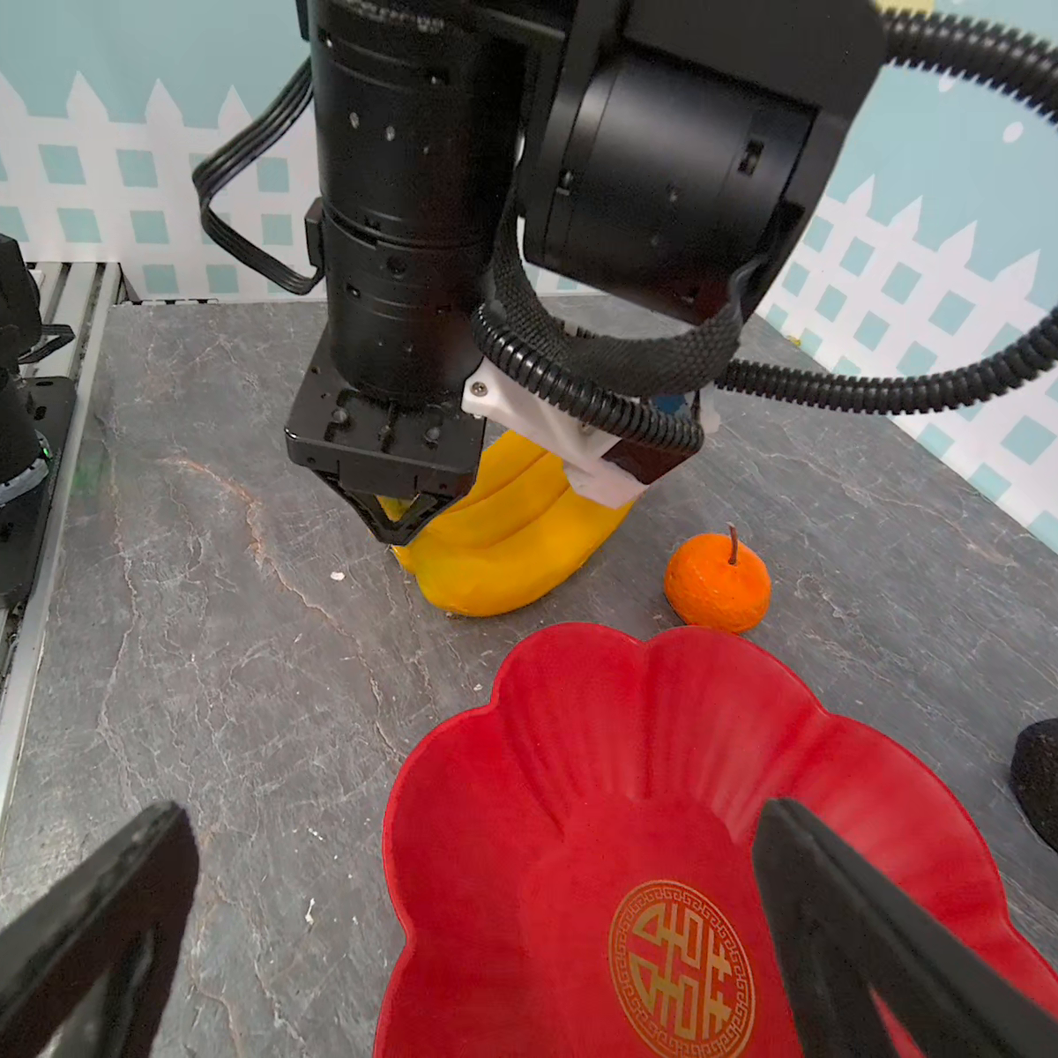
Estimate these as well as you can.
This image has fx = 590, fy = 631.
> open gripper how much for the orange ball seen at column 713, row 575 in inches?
2 inches
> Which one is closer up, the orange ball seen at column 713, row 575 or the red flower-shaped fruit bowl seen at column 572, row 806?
the red flower-shaped fruit bowl
